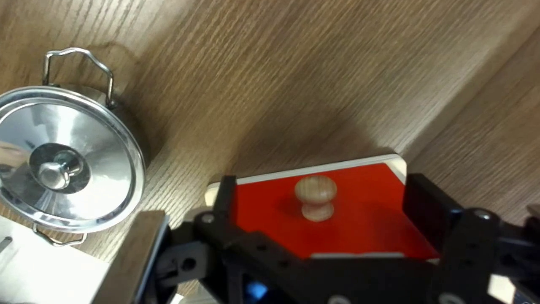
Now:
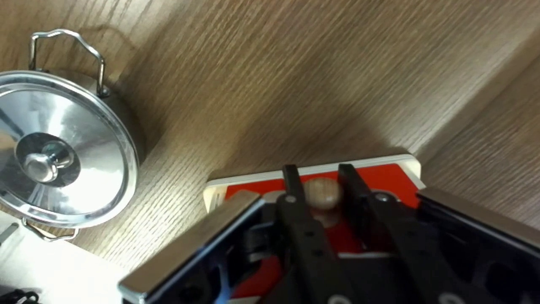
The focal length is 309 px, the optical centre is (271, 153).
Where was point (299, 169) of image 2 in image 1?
[294, 170]
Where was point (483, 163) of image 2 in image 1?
[463, 160]
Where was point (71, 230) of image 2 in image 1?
[80, 235]
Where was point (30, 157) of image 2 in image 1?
[44, 166]
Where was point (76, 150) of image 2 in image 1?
[86, 158]
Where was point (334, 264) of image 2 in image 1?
on the gripper
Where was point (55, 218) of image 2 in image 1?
[66, 223]
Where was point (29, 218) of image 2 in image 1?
[40, 225]
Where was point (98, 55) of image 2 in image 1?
[107, 69]
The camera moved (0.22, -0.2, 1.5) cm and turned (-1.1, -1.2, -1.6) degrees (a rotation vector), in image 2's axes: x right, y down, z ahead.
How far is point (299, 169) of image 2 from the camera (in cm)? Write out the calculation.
In image 1: (294, 170)
Lens distortion: small
With the camera's turn undone = (294, 170) rotated by (1.1, 1.2, 1.6) degrees = (300, 165)
Shift in y = 165 - 169 = -4 px, too small to triangulate
Depth ≈ 20.7 cm
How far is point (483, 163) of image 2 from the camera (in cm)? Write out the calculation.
In image 1: (463, 160)
Lens distortion: small
With the camera's turn undone = (463, 160) rotated by (1.1, 1.2, 1.6) degrees = (472, 160)
Shift in x = 472 - 483 = -11 px
Pixels from centre = 472 - 271 = 201 px
Depth = (focal length * move right - pixels from centre * move ahead) / shift = (309 * 0.22 - 201 * 1.5) / (-11) = (67.98 - 301.5) / (-11) = -233.52 / (-11) = 21.2 cm
